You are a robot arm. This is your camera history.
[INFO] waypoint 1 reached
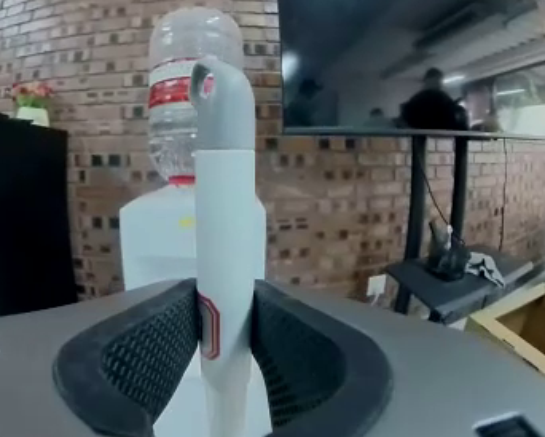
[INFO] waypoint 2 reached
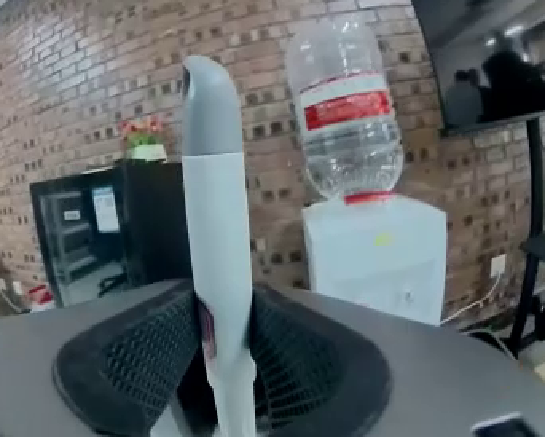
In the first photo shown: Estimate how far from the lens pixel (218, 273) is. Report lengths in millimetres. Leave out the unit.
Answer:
95
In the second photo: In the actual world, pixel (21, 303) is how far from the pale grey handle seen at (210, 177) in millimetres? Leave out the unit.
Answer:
2304
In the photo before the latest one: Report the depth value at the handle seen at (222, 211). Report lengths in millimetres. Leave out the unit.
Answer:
90
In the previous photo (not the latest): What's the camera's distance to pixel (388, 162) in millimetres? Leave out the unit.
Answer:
1032
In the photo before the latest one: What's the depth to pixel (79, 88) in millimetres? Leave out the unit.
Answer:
673
